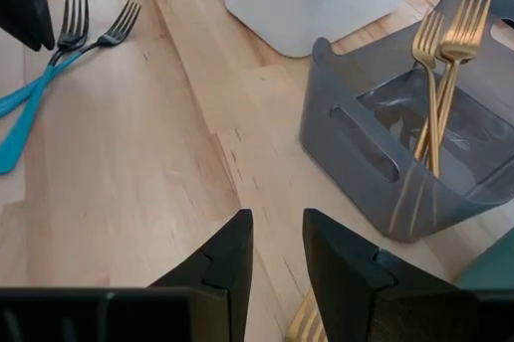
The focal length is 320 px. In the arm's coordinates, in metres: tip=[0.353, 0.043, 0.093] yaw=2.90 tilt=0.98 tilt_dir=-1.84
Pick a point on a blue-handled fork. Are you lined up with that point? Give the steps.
Blue-handled fork: pixel (0, 163)
Spot straight below the gripper: (261, 297)
Offset right in the image ≈ -0.191 m
Offset up in the image ≈ 0.088 m
Image right, in the arm's axes = (cos(yaw), sin(yaw)) = (cos(2.90), sin(2.90)) = (-0.971, 0.239)
Image up, in the arm's axes = (-sin(yaw), cos(yaw)) = (-0.239, -0.971)
Move = offset right × image right + offset up × image up = -0.191 × (-0.971, 0.239) + 0.088 × (-0.239, -0.971) = (0.164, -0.131) m
Goal = tip + move = (0.353, 0.043) + (0.164, -0.131) = (0.517, -0.088) m
Distance to move = √(0.164² + (-0.131)²) = 0.210 m
Lined up (within 0.02 m)? 0.210 ≥ 0.02, so no
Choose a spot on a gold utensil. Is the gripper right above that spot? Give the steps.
Gold utensil: pixel (427, 35)
Spot straight below the gripper: (261, 297)
Offset right in the image ≈ 0.140 m
Offset up in the image ≈ 0.197 m
Image right, in the arm's axes = (cos(yaw), sin(yaw)) = (cos(2.90), sin(2.90)) = (-0.971, 0.239)
Image up, in the arm's axes = (-sin(yaw), cos(yaw)) = (-0.239, -0.971)
Move = offset right × image right + offset up × image up = 0.140 × (-0.971, 0.239) + 0.197 × (-0.239, -0.971) = (-0.183, -0.158) m
Goal = tip + move = (0.353, 0.043) + (-0.183, -0.158) = (0.170, -0.115) m
Distance to move = √((-0.183)² + (-0.158)²) = 0.242 m
Lined up (within 0.02 m)? 0.242 ≥ 0.02, so no
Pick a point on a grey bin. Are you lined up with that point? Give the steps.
Grey bin: pixel (509, 128)
Spot straight below the gripper: (261, 297)
Offset right in the image ≈ 0.231 m
Offset up in the image ≈ 0.149 m
Image right, in the arm's axes = (cos(yaw), sin(yaw)) = (cos(2.90), sin(2.90)) = (-0.971, 0.239)
Image up, in the arm's axes = (-sin(yaw), cos(yaw)) = (-0.239, -0.971)
Move = offset right × image right + offset up × image up = 0.231 × (-0.971, 0.239) + 0.149 × (-0.239, -0.971) = (-0.260, -0.089) m
Goal = tip + move = (0.353, 0.043) + (-0.260, -0.089) = (0.093, -0.046) m
Distance to move = √((-0.260)² + (-0.089)²) = 0.275 m
Lined up (within 0.02 m)? 0.275 ≥ 0.02, so no
